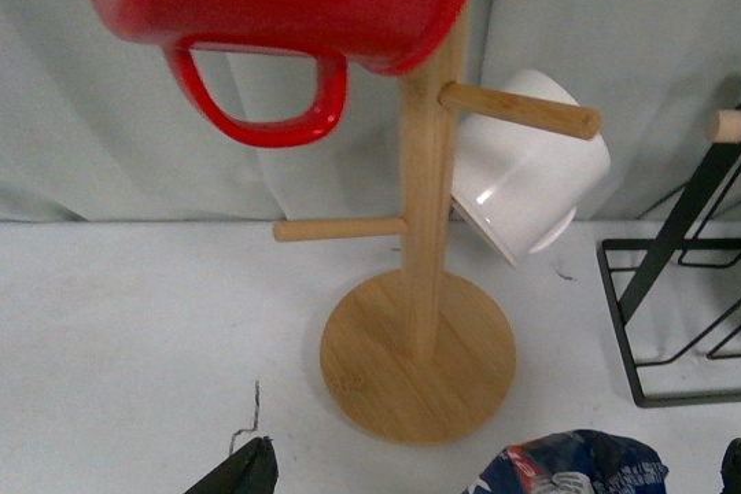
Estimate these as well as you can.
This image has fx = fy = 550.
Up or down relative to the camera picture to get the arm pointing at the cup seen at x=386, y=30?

up

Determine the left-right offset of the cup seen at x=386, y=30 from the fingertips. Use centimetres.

2.1 cm to the left

